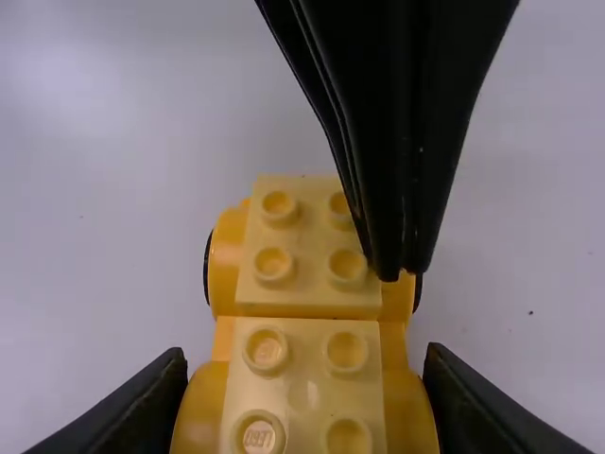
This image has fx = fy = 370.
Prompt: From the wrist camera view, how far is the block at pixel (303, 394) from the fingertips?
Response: The separation between the fingertips and the block at pixel (303, 394) measures 2.4 cm.

